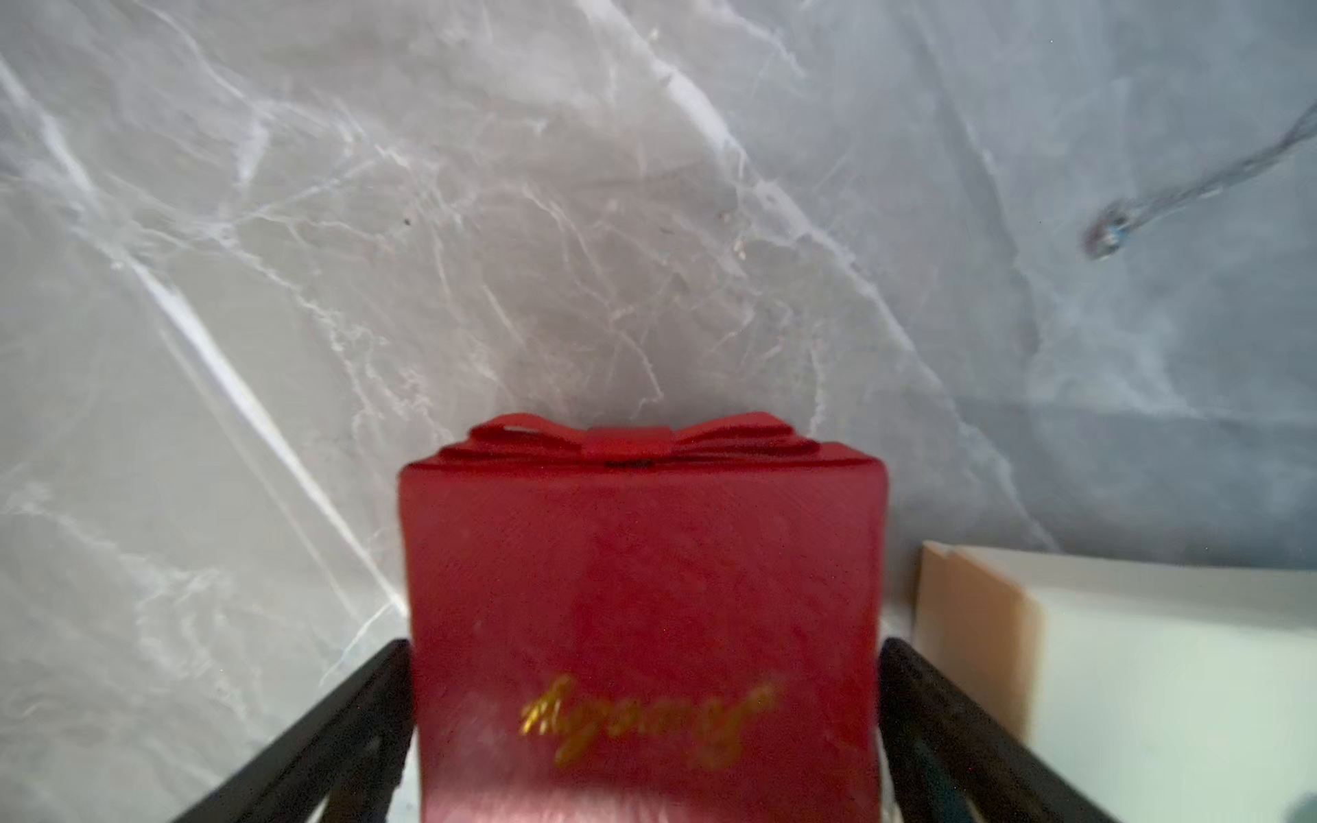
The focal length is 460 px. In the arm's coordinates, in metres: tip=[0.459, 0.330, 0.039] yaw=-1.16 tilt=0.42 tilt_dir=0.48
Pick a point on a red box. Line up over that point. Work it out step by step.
Red box: pixel (642, 575)
Going straight down, the gripper lands at: (647, 664)
Gap right in the picture ≈ 0.000 m
Gap up in the picture ≈ 0.024 m
Picture right, in the arm's axes = (cos(yaw), sin(yaw)) = (cos(-1.16), sin(-1.16)) = (0.399, -0.917)
Picture up, in the arm's axes = (-sin(yaw), cos(yaw)) = (0.917, 0.399)
Move = gap right × picture right + gap up × picture up = 0.000 × (0.399, -0.917) + 0.024 × (0.917, 0.399) = (0.022, 0.010) m
New position = tip + move = (0.459, 0.330) + (0.022, 0.010) = (0.481, 0.340) m
Length of the move = √(0.022² + 0.010²) = 0.024 m
Lined up before the move (within 0.02 m)? 0.024 ≥ 0.02, so no
